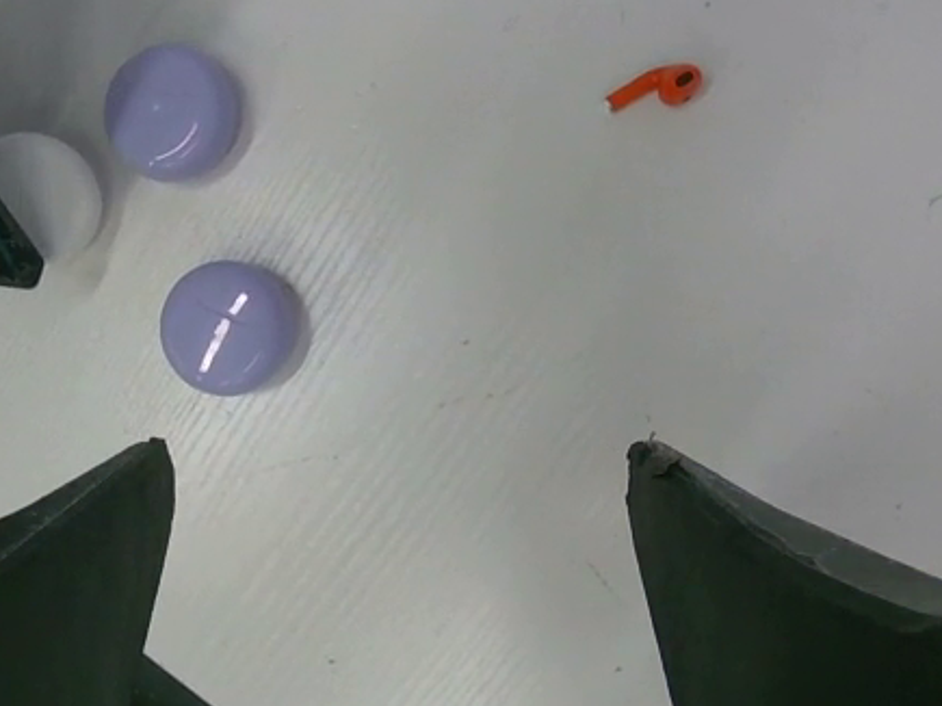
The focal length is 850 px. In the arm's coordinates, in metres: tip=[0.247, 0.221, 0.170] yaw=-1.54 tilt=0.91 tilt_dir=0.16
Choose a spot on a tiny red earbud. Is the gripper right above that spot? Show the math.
Tiny red earbud: pixel (655, 87)
Going straight down, the gripper lands at: (472, 412)
Offset right in the picture ≈ 0.064 m
Offset up in the picture ≈ 0.113 m
Picture right, in the arm's axes = (cos(yaw), sin(yaw)) = (cos(-1.54), sin(-1.54)) = (0.031, -1.000)
Picture up, in the arm's axes = (-sin(yaw), cos(yaw)) = (1.000, 0.031)
Move = offset right × picture right + offset up × picture up = 0.064 × (0.031, -1.000) + 0.113 × (1.000, 0.031) = (0.115, -0.060) m
Target = tip + move = (0.247, 0.221) + (0.115, -0.060) = (0.362, 0.161) m
Length of the move = √(0.115² + (-0.060)²) = 0.130 m
Lined up (within 0.02 m)? 0.130 ≥ 0.02, so no
